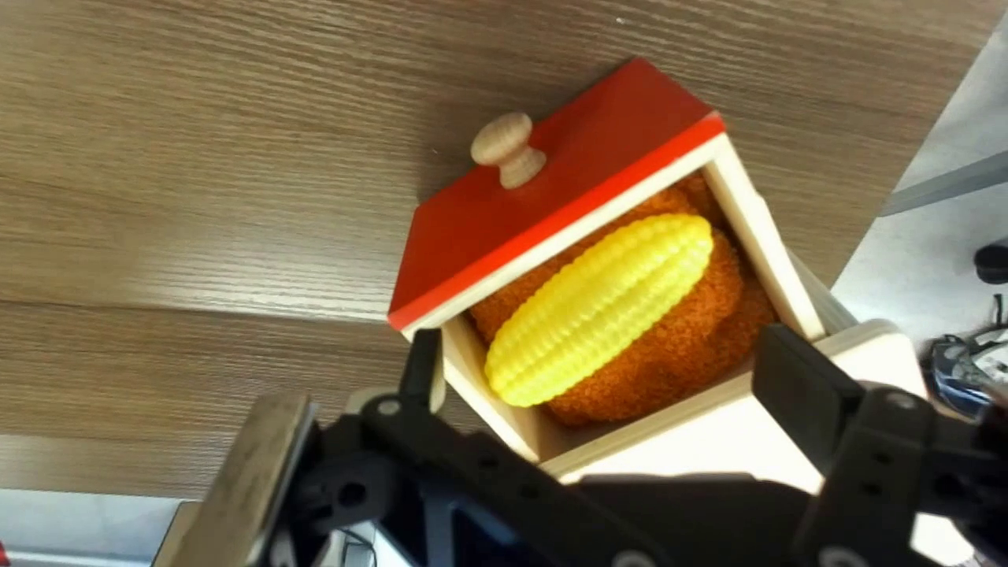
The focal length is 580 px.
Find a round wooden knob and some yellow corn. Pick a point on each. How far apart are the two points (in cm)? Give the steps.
Round wooden knob: pixel (502, 150), depth ≈ 20.2 cm
Yellow corn: pixel (624, 282), depth ≈ 18.6 cm
Difference in the image plane ≈ 6.1 cm
Depth difference = 20.2 - 18.6 = 1.6 cm
Distance = √(difference in the image plane² + depth difference²) = √(6.1² + 1.6²) = 6.3 cm
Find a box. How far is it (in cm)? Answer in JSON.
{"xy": [635, 135], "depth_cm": 17.6}
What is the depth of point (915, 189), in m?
1.075
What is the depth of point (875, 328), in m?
0.185
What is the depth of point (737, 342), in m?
0.223
